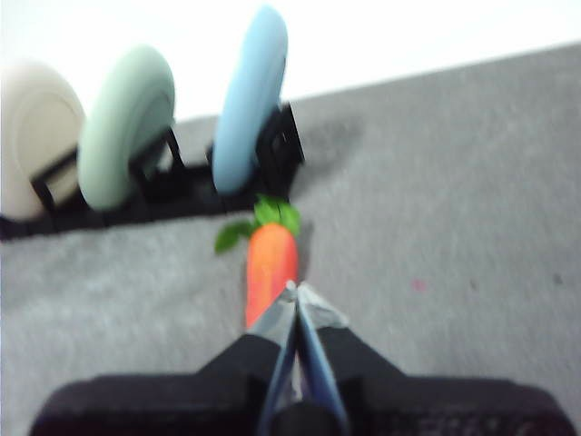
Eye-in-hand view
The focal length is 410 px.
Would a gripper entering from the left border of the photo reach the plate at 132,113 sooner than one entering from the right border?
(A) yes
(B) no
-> A
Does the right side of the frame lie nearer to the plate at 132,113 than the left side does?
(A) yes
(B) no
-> B
